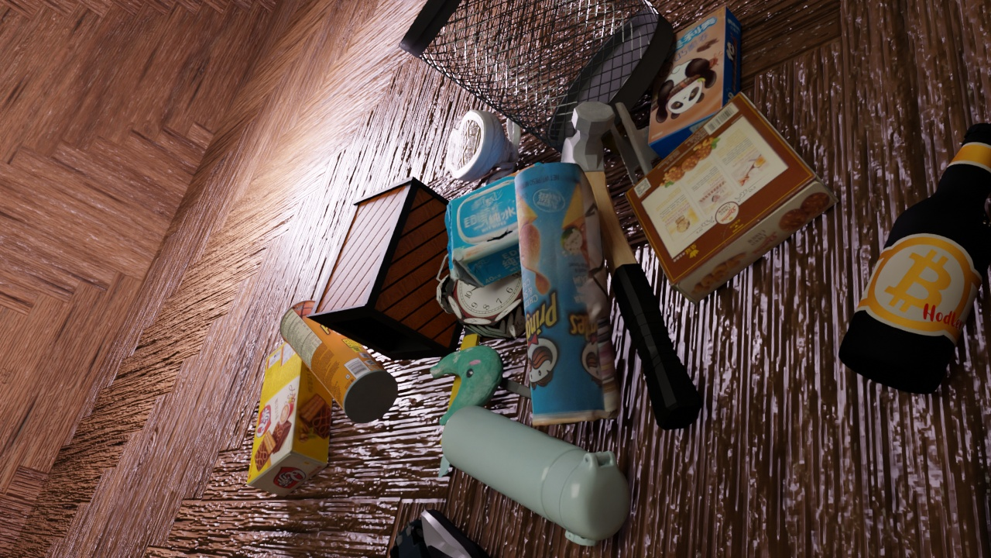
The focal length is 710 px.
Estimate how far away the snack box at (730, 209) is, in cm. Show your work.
Edges: (663, 271), (797, 152)
Actual size across the line of sight ≈ 16.0 cm
Size in pixels = √((797 - 663)² + (271 - 152)²) = 179 px
Distance from the camera = focal length × actual size / size in pixels = 710 × 16.0 / 179 = 63.5 cm
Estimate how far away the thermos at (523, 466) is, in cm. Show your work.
Edges: (456, 411), (626, 519)
Actual size across the line of sight ≈ 18.0 cm
Size in pixels = √((626 - 456)² + (519 - 411)²) = 201 px
Distance from the camera = focal length × actual size / size in pixels = 710 × 18.0 / 201 = 63.6 cm
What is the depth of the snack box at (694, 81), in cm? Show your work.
Edges: (726, 7), (660, 156)
Actual size across the line of sight ≈ 17.0 cm
Size in pixels = √((726 - 660)² + (156 - 7)²) = 163 px
Distance from the camera = focal length × actual size / size in pixels = 710 × 17.0 / 163 = 74.0 cm
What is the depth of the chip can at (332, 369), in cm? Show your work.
Edges: (285, 312), (386, 412)
Actual size across the line of sight ≈ 19.2 cm
Size in pixels = √((386 - 285)² + (412 - 312)²) = 142 px
Distance from the camera = focal length × actual size / size in pixels = 710 × 19.2 / 142 = 96.0 cm
